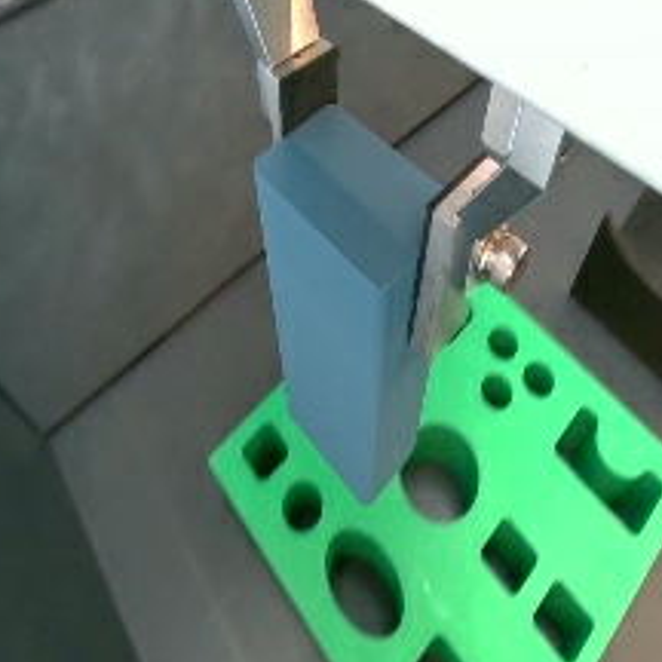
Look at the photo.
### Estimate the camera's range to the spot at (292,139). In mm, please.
141 millimeters

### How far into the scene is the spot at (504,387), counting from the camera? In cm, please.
34.3 centimeters

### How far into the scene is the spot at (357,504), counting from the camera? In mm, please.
306 millimeters

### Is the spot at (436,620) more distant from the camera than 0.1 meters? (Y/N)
Y

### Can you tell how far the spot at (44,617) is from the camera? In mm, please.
274 millimeters

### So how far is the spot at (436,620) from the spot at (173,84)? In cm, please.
36.9 centimeters

